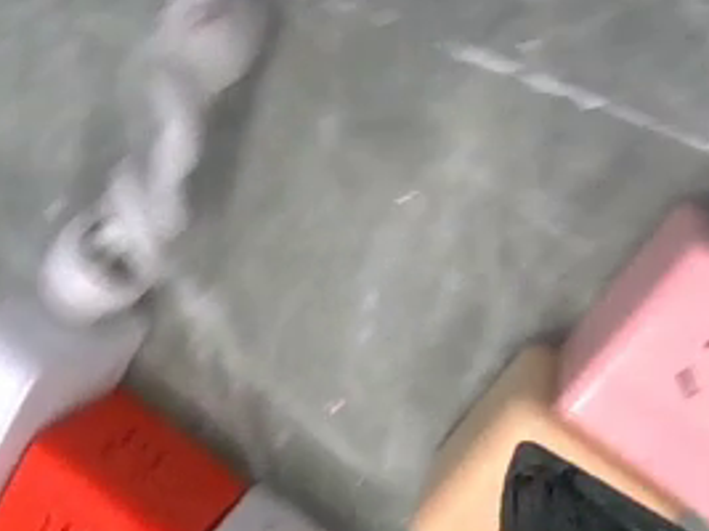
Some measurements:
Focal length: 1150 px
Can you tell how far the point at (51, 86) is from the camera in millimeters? 387 mm
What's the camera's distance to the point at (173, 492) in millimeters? 368 mm
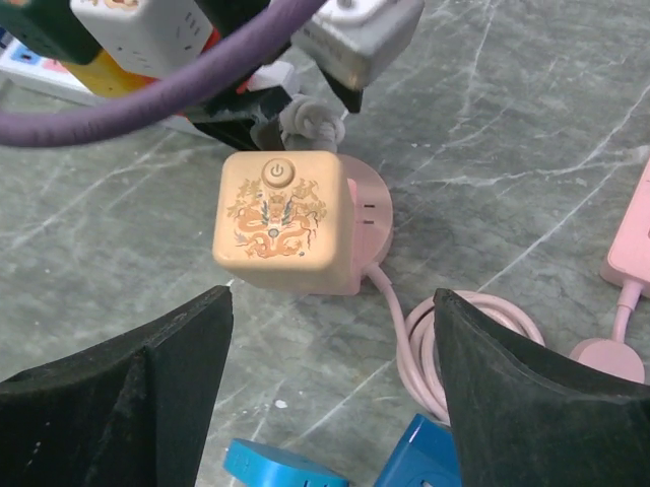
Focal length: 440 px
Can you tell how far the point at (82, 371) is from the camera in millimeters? 79 mm
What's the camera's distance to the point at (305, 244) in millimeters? 187 mm
